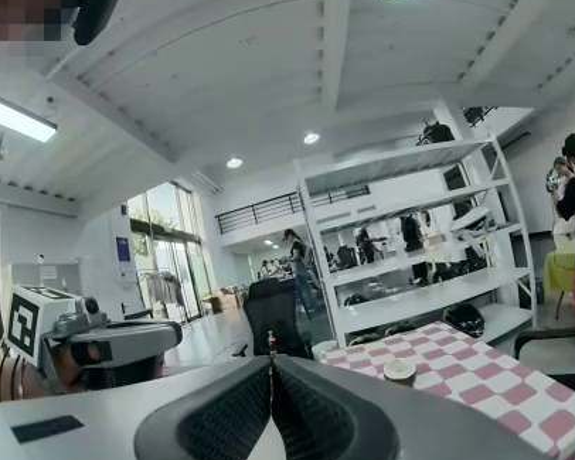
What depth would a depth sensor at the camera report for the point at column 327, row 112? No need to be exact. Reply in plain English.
In camera coordinates, the point at column 327, row 112 has a depth of 2.3 m.
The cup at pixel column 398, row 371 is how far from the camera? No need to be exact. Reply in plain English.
The z-distance from the camera to the cup at pixel column 398, row 371 is 0.5 m.
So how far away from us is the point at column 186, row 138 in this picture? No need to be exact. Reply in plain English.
From where the picture was taken, the point at column 186, row 138 is about 2.2 m away.
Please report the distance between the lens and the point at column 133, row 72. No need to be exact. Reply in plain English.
The distance from the camera to the point at column 133, row 72 is 1.2 m.
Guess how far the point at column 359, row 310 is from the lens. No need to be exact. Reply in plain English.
The distance between the lens and the point at column 359, row 310 is 1.8 m.
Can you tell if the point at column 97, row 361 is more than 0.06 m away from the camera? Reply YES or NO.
YES
